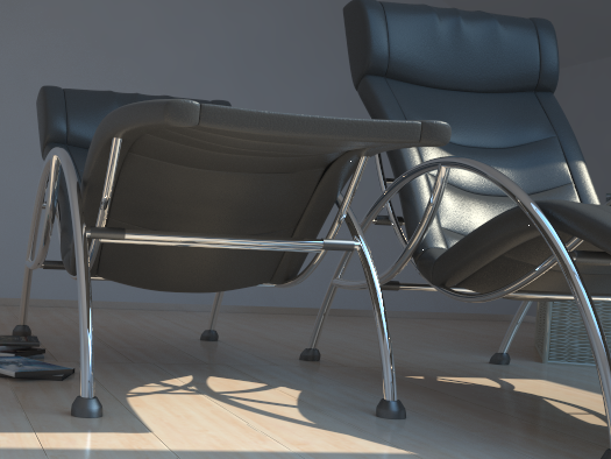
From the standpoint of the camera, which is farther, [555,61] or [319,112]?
[319,112]

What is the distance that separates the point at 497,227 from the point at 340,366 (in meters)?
1.11

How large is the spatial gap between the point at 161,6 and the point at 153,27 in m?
0.12

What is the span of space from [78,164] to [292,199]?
997 mm

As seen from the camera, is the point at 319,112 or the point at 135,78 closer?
the point at 135,78

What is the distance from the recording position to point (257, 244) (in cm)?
270

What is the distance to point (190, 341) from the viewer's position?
4.08 metres

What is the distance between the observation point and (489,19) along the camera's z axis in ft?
12.1

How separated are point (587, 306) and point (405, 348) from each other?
214 centimetres

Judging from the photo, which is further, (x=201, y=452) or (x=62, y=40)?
(x=62, y=40)

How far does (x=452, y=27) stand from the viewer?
11.8ft

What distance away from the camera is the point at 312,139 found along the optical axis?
2148 mm

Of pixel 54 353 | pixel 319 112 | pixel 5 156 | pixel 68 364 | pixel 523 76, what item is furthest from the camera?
pixel 319 112

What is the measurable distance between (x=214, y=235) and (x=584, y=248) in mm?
919

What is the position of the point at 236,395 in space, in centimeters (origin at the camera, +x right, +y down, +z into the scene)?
(-18, 45, 276)

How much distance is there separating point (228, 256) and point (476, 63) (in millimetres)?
1200

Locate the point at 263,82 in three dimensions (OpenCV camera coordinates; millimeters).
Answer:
(-241, -825, 5883)

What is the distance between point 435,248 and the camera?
303cm

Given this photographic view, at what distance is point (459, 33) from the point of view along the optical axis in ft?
11.8

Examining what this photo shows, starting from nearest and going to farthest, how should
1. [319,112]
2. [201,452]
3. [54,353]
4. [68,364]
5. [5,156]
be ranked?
1. [201,452]
2. [68,364]
3. [54,353]
4. [5,156]
5. [319,112]

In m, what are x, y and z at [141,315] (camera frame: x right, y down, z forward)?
(-0.85, 0.44, 5.27)

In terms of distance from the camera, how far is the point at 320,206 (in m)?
2.93

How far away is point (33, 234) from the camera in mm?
3624
